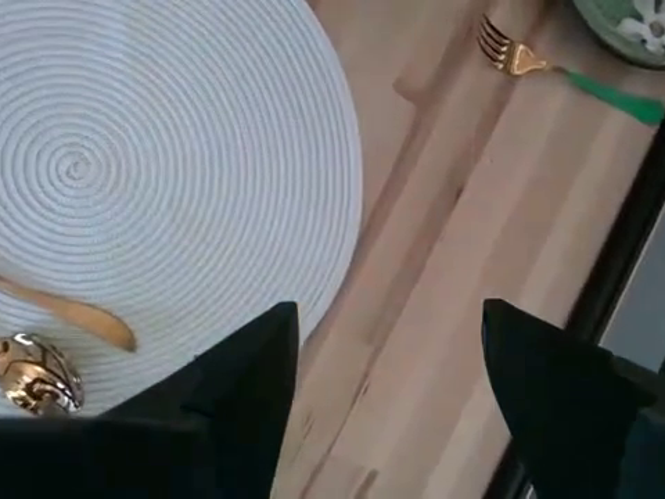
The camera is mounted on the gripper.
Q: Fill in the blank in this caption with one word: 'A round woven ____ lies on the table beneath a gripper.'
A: Placemat
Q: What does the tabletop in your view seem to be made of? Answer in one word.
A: Wood
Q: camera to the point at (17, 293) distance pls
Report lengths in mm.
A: 276 millimeters
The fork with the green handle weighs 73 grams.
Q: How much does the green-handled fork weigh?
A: 73 grams
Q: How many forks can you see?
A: I can see one fork.
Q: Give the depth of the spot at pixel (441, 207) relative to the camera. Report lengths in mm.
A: 341 millimeters
